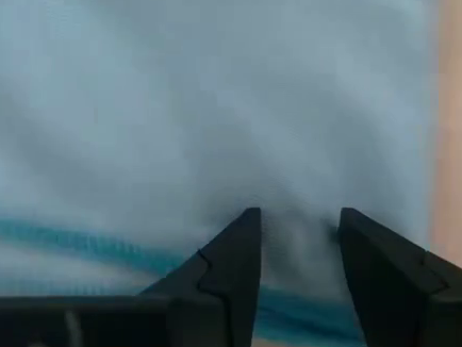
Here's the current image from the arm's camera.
Tell me whether the light blue towel at (155, 100) is above or below the gripper axis in the wrist view, and how far. Tell me briefly.
Shift 3.7 cm up to line up.
sideways offset the light blue towel at (155, 100) vs gripper
Tell me briefly.
4.8 cm to the left.
